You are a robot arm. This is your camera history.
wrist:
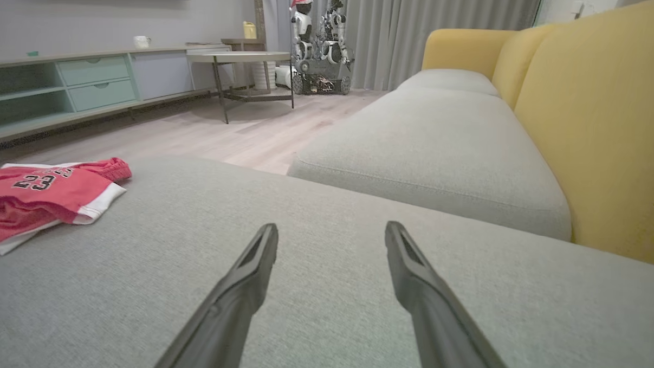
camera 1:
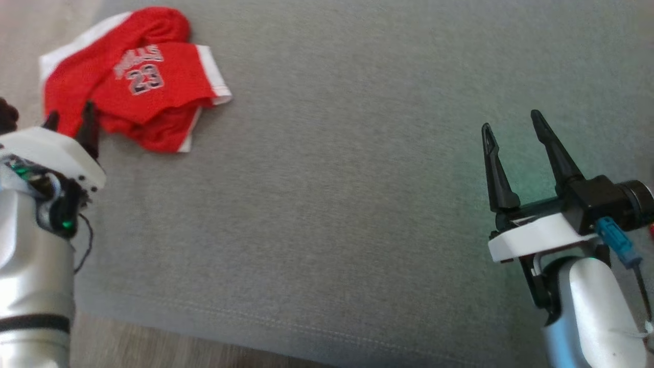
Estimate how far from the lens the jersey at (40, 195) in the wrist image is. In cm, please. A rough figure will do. 28 cm
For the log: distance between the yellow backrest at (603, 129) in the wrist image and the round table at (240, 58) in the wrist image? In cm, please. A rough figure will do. 199 cm
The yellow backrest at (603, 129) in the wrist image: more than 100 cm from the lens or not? no
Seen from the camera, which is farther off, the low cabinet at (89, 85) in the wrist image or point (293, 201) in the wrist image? the low cabinet at (89, 85) in the wrist image
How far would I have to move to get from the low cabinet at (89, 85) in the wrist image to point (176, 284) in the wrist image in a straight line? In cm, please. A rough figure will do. 218 cm
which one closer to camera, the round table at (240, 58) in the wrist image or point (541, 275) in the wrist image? point (541, 275) in the wrist image
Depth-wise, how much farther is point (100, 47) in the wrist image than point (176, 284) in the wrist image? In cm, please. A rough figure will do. 177 cm
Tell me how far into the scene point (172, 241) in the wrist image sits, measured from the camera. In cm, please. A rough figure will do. 27 cm
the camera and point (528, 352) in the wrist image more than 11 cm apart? yes
